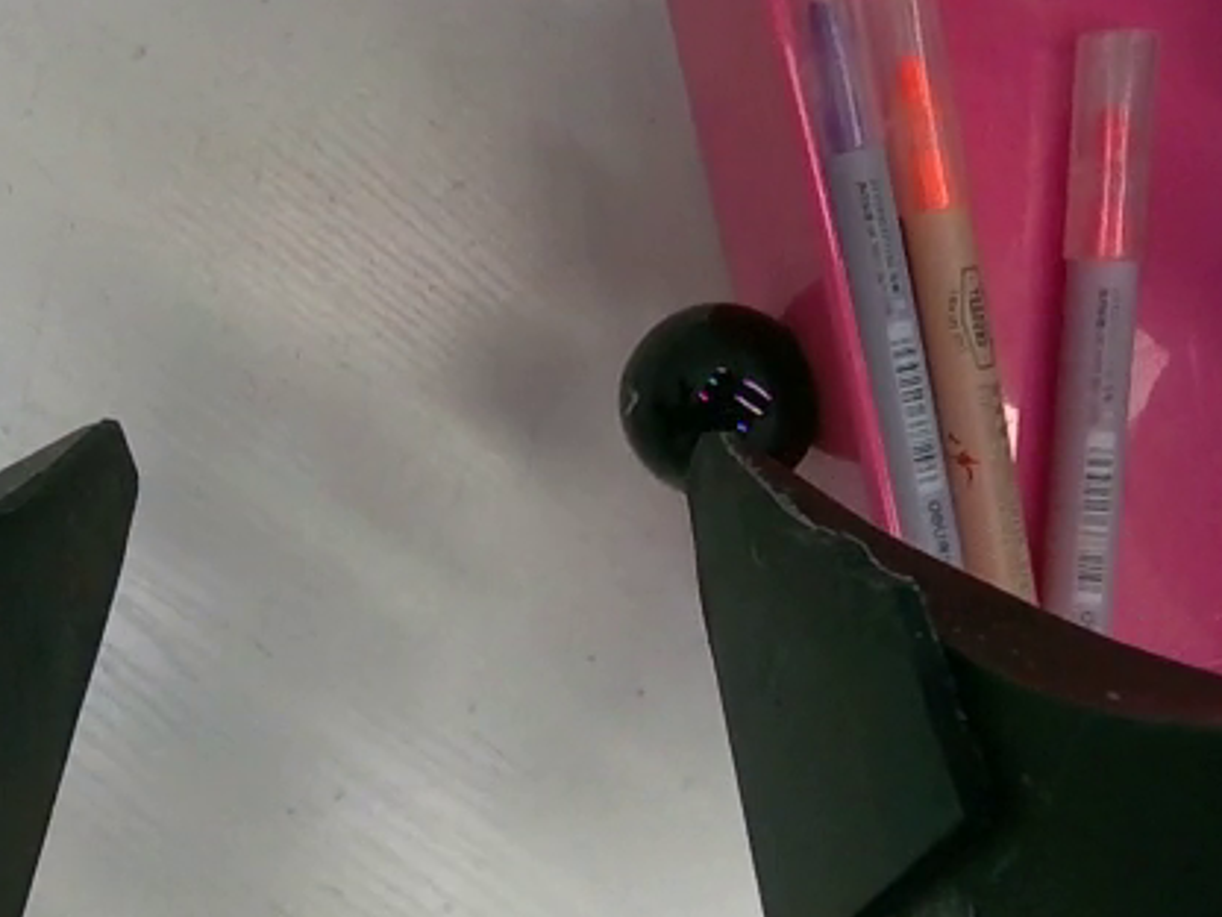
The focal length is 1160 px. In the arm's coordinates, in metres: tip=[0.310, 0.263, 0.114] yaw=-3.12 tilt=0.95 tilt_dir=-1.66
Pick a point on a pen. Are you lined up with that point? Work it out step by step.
Pen: at (1111, 139)
Spot straight below the gripper: (355, 435)
Offset right in the image ≈ 0.120 m
Offset up in the image ≈ 0.052 m
Image right, in the arm's axes = (cos(yaw), sin(yaw)) = (cos(-3.12), sin(-3.12)) = (-1.000, -0.022)
Image up, in the arm's axes = (-sin(yaw), cos(yaw)) = (0.022, -1.000)
Move = offset right · image right + offset up · image up = 0.120 · (-1.000, -0.022) + 0.052 · (0.022, -1.000) = (-0.119, -0.055) m
New position = tip + move = (0.310, 0.263) + (-0.119, -0.055) = (0.191, 0.208) m
Length of the move = √((-0.119)² + (-0.055)²) = 0.131 m
Lined up (within 0.02 m)? 0.131 ≥ 0.02, so no
